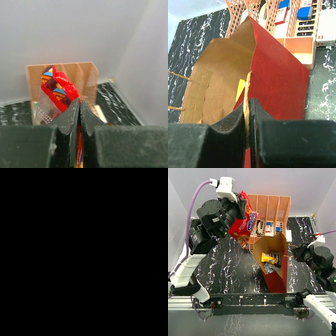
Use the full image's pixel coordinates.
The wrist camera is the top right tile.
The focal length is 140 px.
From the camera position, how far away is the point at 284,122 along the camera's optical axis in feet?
0.116

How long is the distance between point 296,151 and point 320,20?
0.508 m

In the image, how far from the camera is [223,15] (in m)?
0.727

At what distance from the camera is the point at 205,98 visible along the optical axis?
329 mm

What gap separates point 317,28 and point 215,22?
1.749 ft

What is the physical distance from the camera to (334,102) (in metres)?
0.377

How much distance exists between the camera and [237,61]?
0.339 metres

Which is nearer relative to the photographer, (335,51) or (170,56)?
(335,51)

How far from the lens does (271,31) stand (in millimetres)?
514

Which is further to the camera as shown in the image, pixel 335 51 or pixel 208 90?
pixel 335 51

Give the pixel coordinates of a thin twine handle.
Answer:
[247, 87]

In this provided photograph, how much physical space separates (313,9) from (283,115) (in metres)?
0.439

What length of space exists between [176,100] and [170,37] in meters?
0.451

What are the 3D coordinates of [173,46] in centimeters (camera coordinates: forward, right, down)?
(85.0, -47.6, -22.6)

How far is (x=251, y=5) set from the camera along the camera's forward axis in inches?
20.63

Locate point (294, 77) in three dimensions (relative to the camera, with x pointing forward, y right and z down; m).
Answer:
(0.295, 0.092, -0.015)

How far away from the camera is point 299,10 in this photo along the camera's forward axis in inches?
19.60

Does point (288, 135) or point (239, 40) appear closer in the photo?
point (288, 135)
